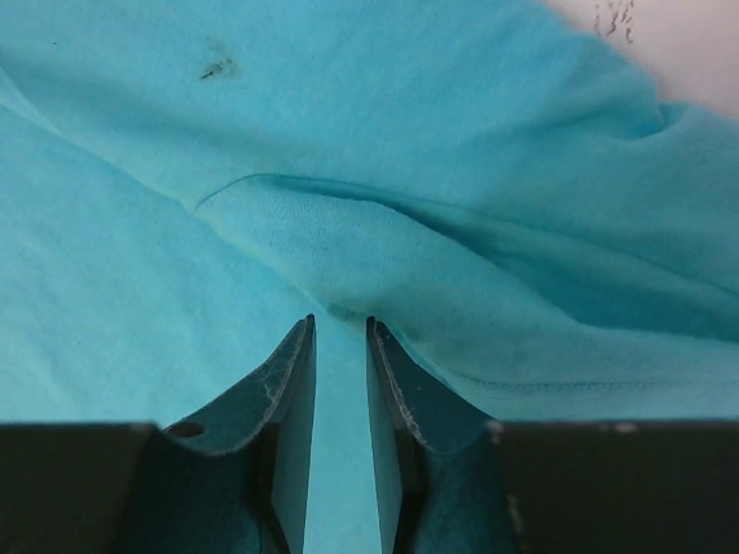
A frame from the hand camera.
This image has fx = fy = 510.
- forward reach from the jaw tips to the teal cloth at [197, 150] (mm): 42
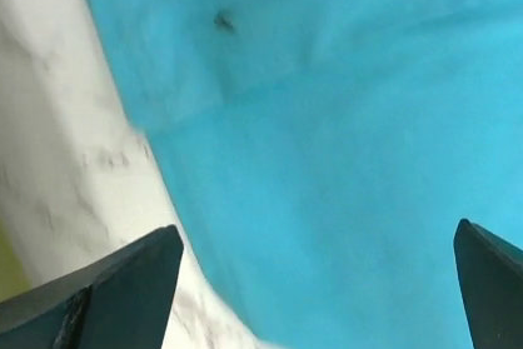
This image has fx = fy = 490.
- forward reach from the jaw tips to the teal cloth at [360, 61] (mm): 141
